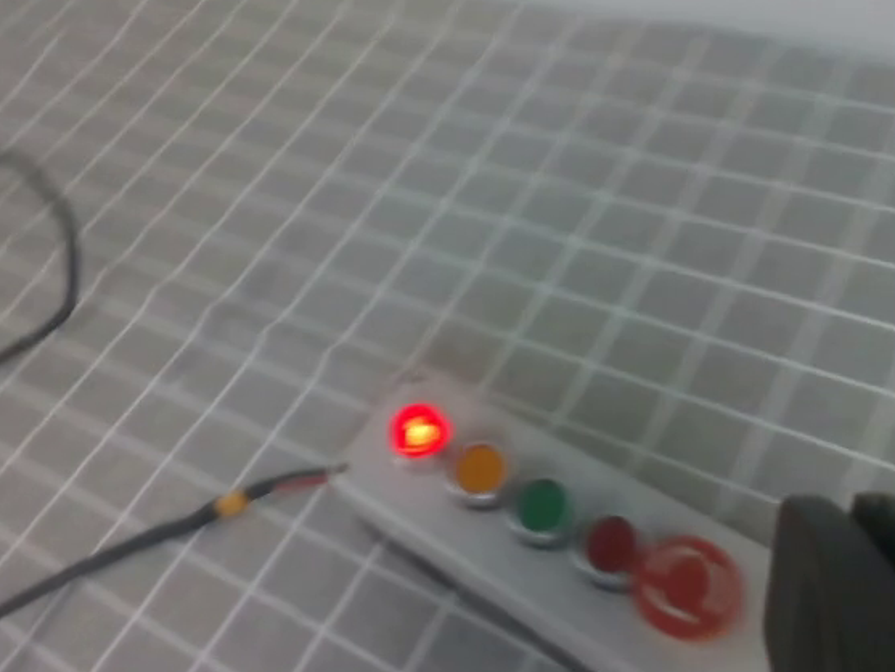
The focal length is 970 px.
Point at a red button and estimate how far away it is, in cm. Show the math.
Location: (686, 587)
Edges: (633, 589), (743, 589)
Size in pixels = 743 − 633 = 110 px
Real size ≈ 4.2 cm
Distance from the camera = focal length × real size ÷ size in pixels = 970 × 4.2 ÷ 110 = 37.0 cm
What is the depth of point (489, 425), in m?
0.440
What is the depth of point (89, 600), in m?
0.521
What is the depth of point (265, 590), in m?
0.499
